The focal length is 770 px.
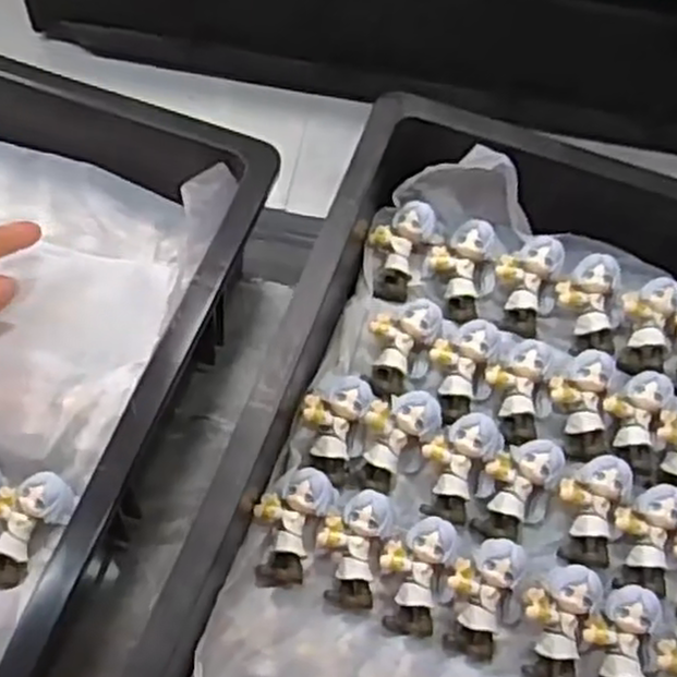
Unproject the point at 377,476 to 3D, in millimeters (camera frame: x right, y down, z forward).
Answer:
(21, 82, 440)

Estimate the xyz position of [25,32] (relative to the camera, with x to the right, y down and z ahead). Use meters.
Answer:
(-0.239, -0.220, 0.631)

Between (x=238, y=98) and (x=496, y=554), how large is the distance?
0.401 metres

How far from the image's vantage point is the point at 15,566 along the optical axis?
1.233 ft

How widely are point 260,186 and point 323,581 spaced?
22.5 cm

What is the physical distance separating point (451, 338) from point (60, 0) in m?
0.375

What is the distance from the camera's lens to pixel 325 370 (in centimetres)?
47.6

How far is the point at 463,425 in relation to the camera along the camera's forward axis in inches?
17.32

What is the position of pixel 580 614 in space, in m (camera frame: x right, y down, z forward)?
(0.125, 0.146, 0.391)

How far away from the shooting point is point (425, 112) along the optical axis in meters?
0.502

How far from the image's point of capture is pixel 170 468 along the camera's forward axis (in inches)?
18.32

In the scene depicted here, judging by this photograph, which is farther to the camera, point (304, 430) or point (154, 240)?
point (154, 240)

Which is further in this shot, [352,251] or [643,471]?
[352,251]

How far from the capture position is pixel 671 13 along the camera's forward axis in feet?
1.825

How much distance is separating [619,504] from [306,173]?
31.7 cm

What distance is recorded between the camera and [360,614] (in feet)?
1.313

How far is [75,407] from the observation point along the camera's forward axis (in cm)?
41.0

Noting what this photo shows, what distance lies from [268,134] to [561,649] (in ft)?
1.362

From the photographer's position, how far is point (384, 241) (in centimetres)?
51.9

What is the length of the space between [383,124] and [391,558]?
0.255 metres
